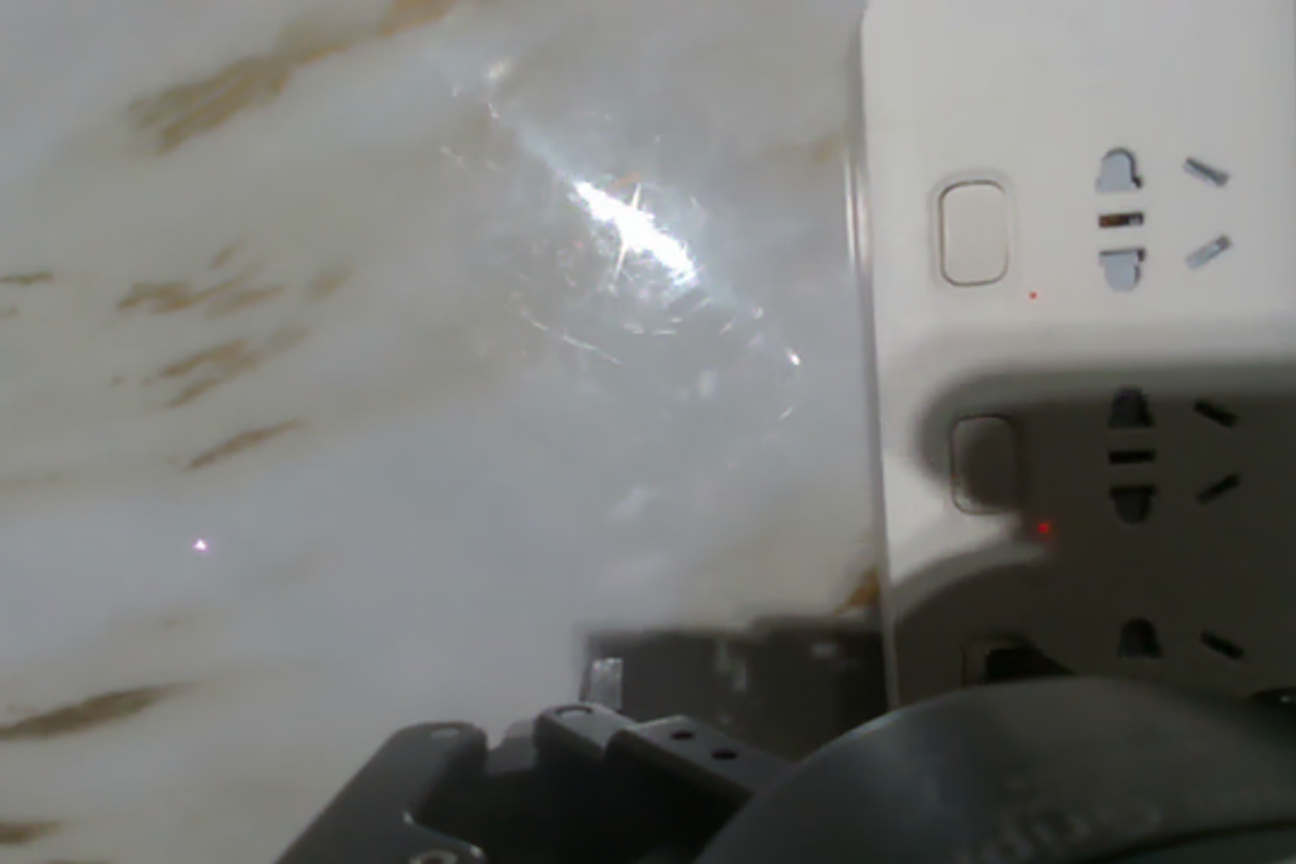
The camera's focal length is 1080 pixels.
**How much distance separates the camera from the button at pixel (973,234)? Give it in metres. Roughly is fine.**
0.20 metres

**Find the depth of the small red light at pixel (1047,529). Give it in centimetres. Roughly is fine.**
21 centimetres

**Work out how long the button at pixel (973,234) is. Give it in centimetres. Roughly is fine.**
2 centimetres

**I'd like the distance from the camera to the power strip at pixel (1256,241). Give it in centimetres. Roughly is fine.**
20 centimetres

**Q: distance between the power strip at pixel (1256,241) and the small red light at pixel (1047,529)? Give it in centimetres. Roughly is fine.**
6 centimetres

